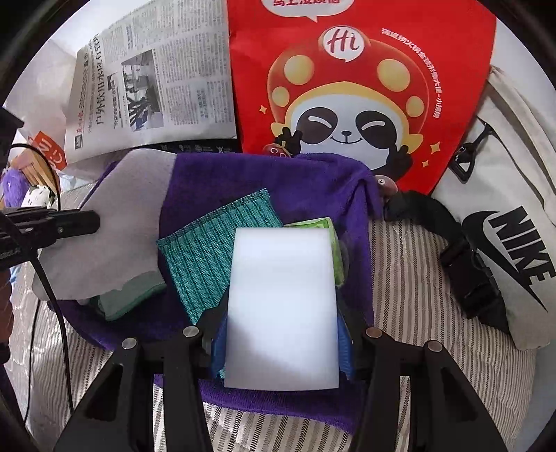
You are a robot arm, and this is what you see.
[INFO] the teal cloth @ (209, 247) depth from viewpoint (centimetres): 14
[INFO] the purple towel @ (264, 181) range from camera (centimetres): 21
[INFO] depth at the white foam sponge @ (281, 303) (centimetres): 9
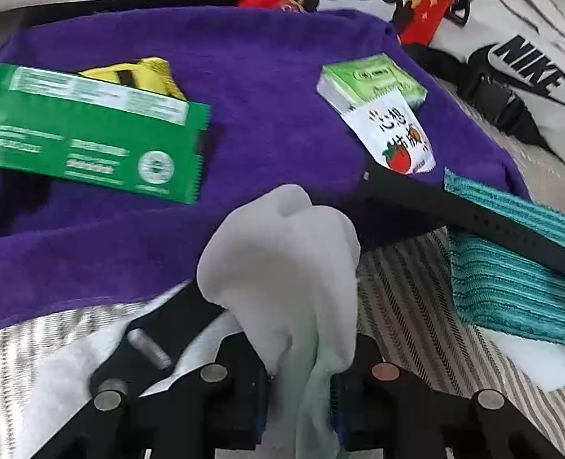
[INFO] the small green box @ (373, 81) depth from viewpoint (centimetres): 23
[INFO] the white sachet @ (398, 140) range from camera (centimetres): 21
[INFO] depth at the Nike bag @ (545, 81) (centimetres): 28
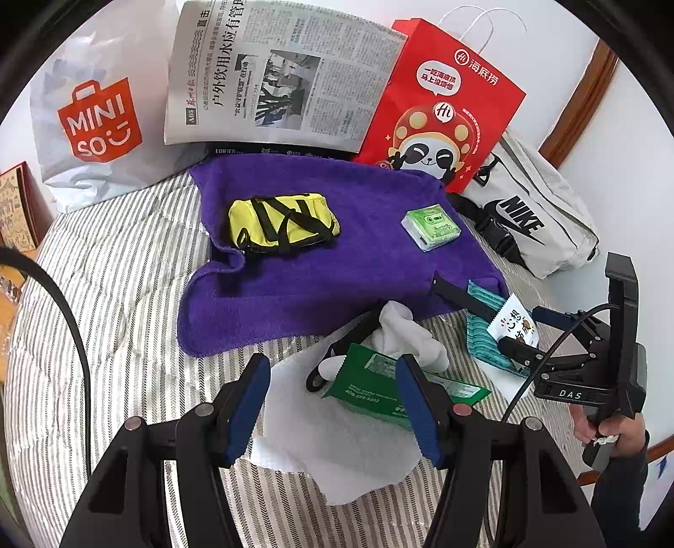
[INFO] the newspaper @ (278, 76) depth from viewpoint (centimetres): 22
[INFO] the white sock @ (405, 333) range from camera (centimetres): 18
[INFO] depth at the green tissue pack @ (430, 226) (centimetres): 30
